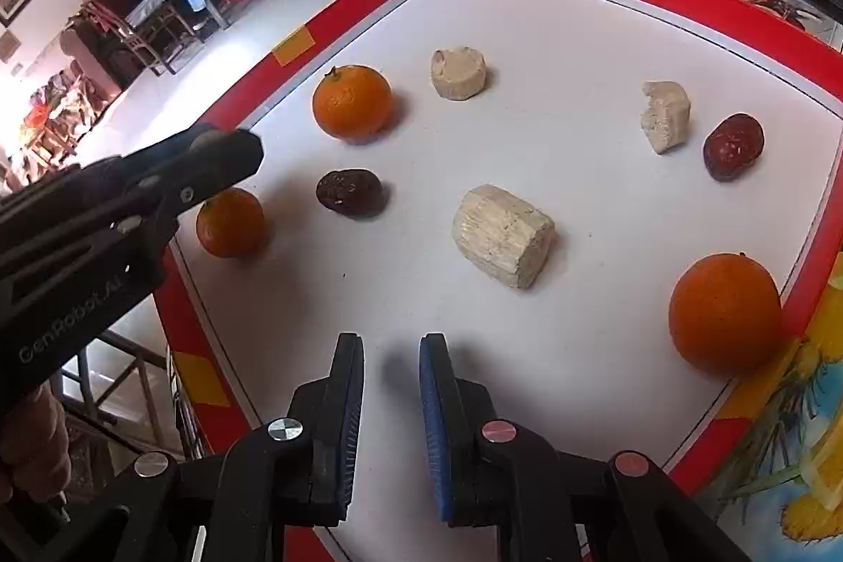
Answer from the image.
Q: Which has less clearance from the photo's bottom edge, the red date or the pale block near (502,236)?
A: The pale block.
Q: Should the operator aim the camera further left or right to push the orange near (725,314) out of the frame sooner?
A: Left.
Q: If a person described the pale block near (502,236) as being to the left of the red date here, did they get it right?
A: Yes.
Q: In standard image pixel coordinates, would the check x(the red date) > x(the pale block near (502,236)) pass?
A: Yes.
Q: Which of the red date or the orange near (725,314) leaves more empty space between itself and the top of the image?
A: The orange.
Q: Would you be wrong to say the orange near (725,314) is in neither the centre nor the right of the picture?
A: Yes.
